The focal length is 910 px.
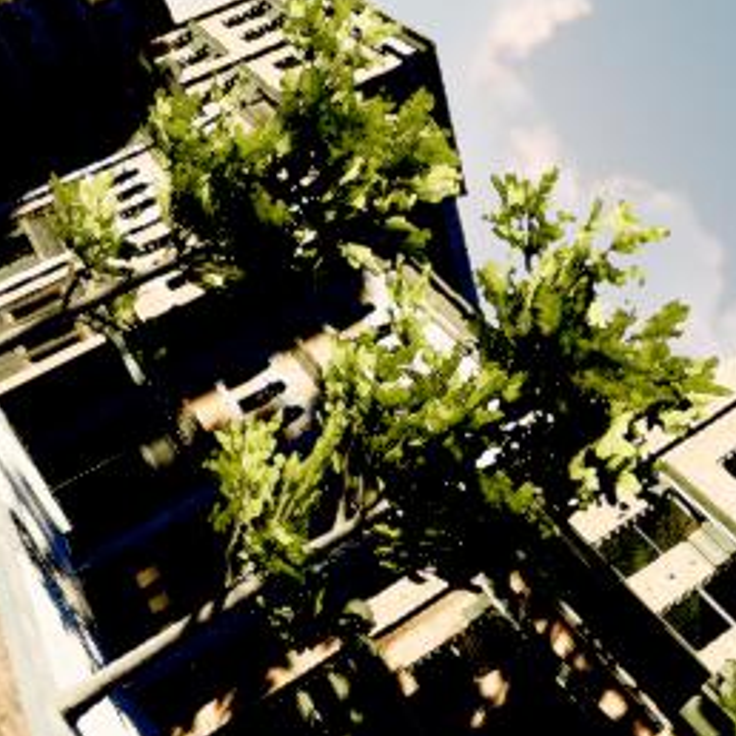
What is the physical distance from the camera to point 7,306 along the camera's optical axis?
2312 centimetres

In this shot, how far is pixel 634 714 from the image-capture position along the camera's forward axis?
13.9 meters

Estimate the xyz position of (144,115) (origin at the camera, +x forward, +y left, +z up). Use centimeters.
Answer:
(3078, 689, 804)

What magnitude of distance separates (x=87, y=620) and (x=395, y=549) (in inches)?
248

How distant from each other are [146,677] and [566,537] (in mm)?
7613

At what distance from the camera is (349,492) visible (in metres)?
14.4

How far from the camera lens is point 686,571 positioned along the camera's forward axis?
50.2 feet

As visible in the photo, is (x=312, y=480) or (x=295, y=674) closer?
(x=312, y=480)

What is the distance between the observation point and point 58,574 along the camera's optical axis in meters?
16.9

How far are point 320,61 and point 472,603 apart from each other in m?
10.5

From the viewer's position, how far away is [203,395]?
21.3m

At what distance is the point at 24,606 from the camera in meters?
13.7

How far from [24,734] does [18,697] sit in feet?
2.18

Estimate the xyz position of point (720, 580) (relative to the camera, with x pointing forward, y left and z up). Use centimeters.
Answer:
(1511, -620, -373)

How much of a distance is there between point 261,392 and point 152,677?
272 inches

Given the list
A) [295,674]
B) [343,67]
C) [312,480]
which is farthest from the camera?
[343,67]

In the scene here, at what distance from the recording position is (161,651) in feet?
41.9

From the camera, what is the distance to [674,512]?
16.4 m

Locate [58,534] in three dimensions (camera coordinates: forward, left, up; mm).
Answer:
(18880, 5894, -3330)

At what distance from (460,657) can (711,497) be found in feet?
17.9

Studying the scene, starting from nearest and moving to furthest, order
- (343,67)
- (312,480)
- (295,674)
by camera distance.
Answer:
(312,480), (295,674), (343,67)

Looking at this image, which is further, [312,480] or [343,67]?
[343,67]
